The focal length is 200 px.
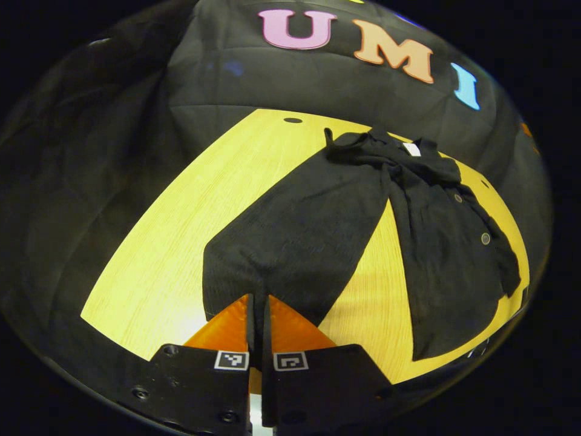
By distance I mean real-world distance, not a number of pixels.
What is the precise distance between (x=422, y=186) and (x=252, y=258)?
0.28 meters

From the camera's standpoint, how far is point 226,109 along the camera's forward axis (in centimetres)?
62.6

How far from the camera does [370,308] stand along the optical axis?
13.4cm

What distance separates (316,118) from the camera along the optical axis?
50.9 centimetres

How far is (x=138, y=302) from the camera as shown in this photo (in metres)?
0.10

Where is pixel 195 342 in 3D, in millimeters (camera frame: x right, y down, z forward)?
(-43, 69, 66)

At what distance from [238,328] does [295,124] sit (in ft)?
1.62

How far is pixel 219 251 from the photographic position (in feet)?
0.51

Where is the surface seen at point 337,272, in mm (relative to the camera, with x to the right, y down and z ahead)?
(42, 53, 157)

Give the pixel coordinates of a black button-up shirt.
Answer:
[443, 254]

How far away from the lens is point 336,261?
16.6 centimetres

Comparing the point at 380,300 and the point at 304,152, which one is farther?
the point at 304,152

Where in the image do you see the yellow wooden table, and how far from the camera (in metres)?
(165, 254), 0.143 metres

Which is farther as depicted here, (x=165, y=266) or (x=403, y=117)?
(x=403, y=117)

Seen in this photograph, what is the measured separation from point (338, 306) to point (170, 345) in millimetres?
122

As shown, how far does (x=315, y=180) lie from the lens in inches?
9.83

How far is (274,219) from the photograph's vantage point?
191 mm

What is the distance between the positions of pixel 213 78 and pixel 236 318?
2.811ft

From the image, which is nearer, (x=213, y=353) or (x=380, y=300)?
(x=213, y=353)
